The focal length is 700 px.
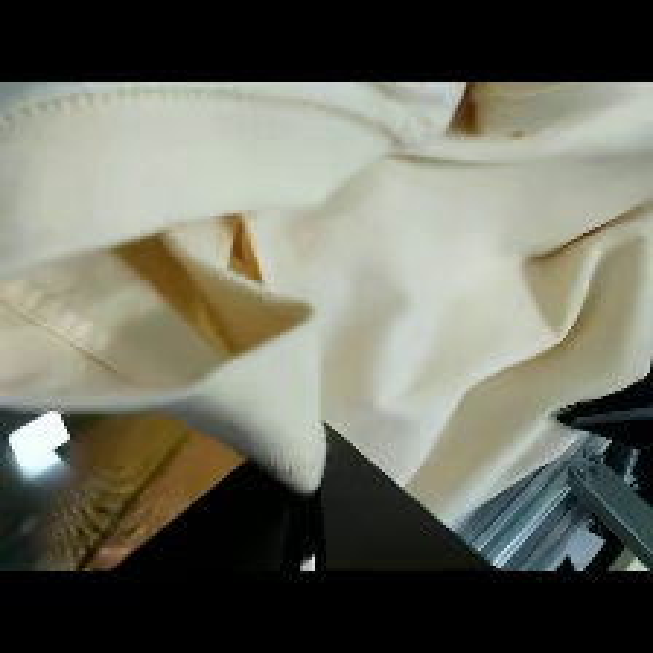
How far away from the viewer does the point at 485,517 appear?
48.9cm

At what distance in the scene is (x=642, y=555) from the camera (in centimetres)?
48.3

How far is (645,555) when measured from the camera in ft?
1.576

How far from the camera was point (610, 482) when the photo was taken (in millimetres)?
526

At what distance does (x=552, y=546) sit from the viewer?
0.634 m

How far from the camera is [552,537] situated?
0.623 meters

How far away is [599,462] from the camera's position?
0.539 meters

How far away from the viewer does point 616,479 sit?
0.530m
